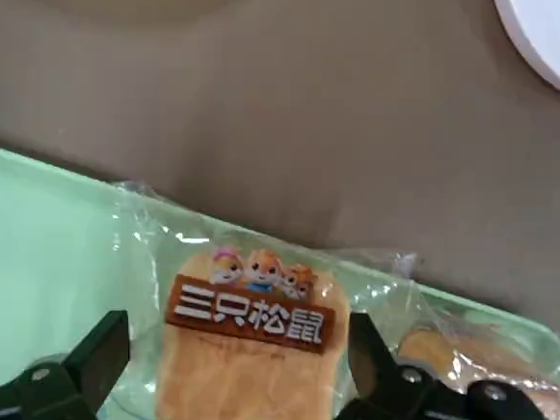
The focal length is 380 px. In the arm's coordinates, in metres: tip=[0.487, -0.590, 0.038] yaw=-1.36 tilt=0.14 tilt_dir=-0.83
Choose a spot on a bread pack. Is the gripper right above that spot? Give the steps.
Bread pack: at (251, 366)
Where the gripper would land: (241, 317)
Error right in the image ≈ 0.003 m
Error up in the image ≈ -0.017 m
Image right, in the arm's axes = (cos(yaw), sin(yaw)) = (cos(-1.36), sin(-1.36)) = (0.209, -0.978)
Image up, in the arm's axes = (-sin(yaw), cos(yaw)) = (0.978, 0.209)
Move = error right × image right + error up × image up = 0.003 × (0.209, -0.978) + (-0.017) × (0.978, 0.209) = (-0.016, -0.006) m
Goal = tip + move = (0.487, -0.590) + (-0.016, -0.006) = (0.471, -0.596) m
Length of the move = √((-0.016)² + (-0.006)²) = 0.017 m
Lined up (within 0.02 m)? 0.017 < 0.02, so yes
